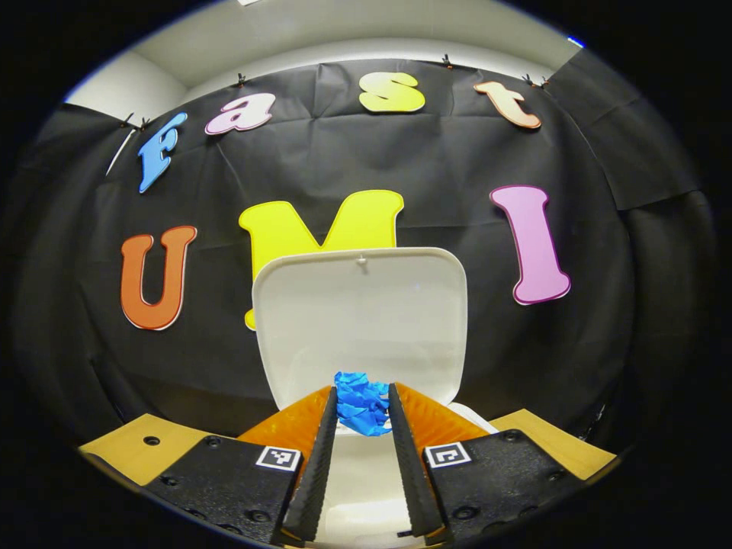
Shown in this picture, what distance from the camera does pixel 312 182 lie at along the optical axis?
0.482 meters

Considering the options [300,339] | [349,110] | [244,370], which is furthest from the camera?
[349,110]

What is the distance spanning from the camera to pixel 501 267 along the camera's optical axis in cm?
43.0

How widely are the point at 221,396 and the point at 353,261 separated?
0.464 m

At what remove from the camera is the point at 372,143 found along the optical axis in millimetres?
503

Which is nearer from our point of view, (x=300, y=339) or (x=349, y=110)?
(x=300, y=339)

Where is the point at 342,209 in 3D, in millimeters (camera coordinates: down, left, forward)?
(-149, 46, 472)

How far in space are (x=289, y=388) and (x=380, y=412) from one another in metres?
0.098

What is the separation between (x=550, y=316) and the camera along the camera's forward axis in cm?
42.6

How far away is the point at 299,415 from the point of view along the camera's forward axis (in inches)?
4.00

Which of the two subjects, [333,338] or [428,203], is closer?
[333,338]

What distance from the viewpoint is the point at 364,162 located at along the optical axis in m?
0.494

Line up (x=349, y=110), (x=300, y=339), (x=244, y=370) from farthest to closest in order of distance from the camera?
(x=349, y=110) → (x=244, y=370) → (x=300, y=339)

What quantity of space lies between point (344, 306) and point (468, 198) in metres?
0.417

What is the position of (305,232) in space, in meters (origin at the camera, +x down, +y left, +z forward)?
(-0.094, 0.119, 0.464)

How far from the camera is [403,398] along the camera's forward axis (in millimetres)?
122

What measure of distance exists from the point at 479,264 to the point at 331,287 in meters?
0.353

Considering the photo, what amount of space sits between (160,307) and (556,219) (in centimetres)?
95.7

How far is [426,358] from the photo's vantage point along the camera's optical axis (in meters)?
0.194

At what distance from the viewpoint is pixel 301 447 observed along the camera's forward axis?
2.82 inches

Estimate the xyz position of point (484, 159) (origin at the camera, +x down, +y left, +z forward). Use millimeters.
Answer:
(-315, -284, 475)

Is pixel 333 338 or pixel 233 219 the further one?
pixel 233 219

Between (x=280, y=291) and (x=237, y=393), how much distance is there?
1.245 feet
